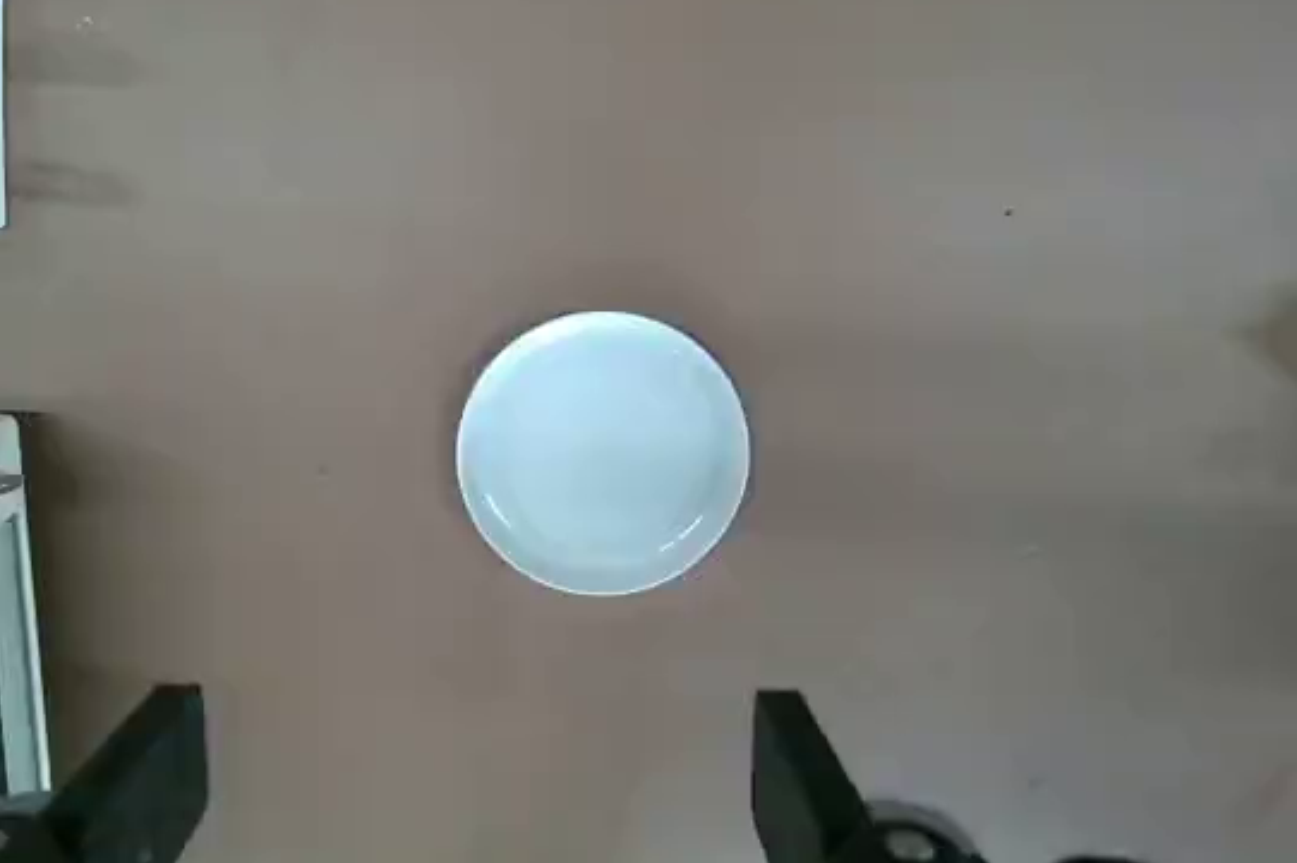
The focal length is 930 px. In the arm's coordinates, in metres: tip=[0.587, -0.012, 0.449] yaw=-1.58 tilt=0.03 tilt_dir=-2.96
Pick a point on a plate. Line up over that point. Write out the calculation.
Plate: at (602, 447)
Going straight down, the gripper lands at: (528, 376)
Offset right in the picture ~ 0.047 m
Offset up in the picture ~ -0.047 m
Picture right, in the arm's axes = (cos(yaw), sin(yaw)) = (cos(-1.58), sin(-1.58)) = (-0.009, -1.000)
Picture up, in the arm's axes = (-sin(yaw), cos(yaw)) = (1.000, -0.009)
Move = offset right * picture right + offset up * picture up = 0.047 * (-0.009, -1.000) + (-0.047) * (1.000, -0.009) = (-0.047, -0.047) m
Target = tip + move = (0.587, -0.012) + (-0.047, -0.047) = (0.540, -0.059) m
Length of the move = sqrt((-0.047)**2 + (-0.047)**2) = 0.066 m
Lined up before the move (within 0.02 m)? 0.066 >= 0.02, so no
